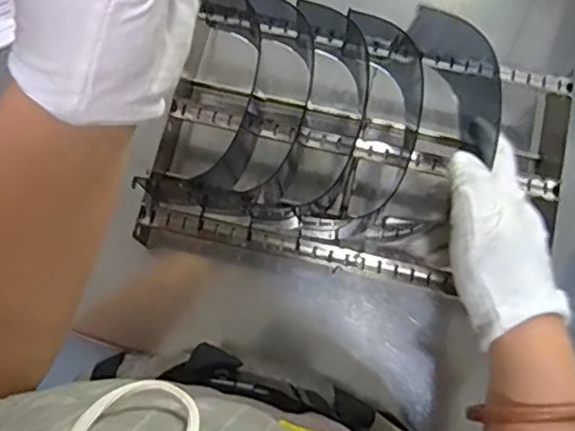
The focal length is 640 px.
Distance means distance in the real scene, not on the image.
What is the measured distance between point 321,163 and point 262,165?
0.152ft

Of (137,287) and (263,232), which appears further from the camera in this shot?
(137,287)

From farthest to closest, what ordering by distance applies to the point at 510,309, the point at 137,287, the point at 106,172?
1. the point at 137,287
2. the point at 510,309
3. the point at 106,172

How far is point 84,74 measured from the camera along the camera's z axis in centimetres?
22.6

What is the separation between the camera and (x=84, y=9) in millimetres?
208

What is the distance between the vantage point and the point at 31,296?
300 mm

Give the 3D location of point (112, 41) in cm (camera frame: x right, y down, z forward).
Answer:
(-6.1, -6.1, 21.8)

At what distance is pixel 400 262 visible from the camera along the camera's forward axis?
1.548ft

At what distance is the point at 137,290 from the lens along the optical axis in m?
0.748

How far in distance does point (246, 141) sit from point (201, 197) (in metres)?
0.056

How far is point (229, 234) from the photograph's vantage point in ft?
1.567

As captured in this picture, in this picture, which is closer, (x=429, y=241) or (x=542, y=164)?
(x=429, y=241)

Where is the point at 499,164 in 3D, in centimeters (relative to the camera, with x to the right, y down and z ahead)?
(13.4, -3.2, 40.4)

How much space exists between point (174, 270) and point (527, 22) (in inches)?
18.21

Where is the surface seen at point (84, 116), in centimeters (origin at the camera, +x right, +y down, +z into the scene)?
(-7.8, -3.8, 24.0)

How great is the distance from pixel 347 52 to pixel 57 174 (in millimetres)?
293

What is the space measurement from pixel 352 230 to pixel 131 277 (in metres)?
0.371

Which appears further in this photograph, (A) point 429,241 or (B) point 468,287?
(A) point 429,241

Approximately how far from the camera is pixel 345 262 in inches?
18.59

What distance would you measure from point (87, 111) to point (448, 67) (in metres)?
0.344

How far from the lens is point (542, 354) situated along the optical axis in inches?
14.01

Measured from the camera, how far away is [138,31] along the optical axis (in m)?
0.219

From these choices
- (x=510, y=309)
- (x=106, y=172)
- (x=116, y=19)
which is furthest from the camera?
(x=510, y=309)
